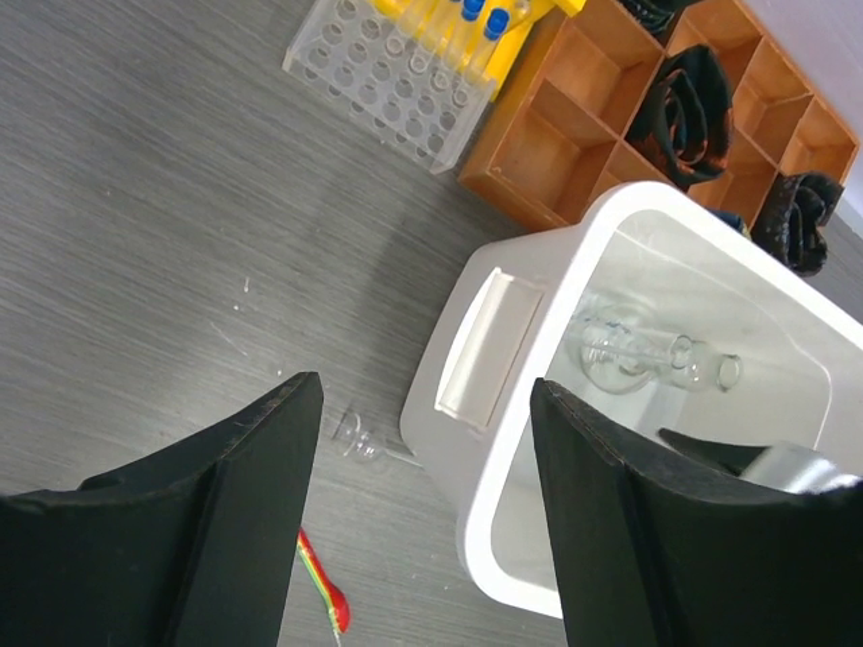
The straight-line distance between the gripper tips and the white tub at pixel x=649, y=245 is 23.2 cm.
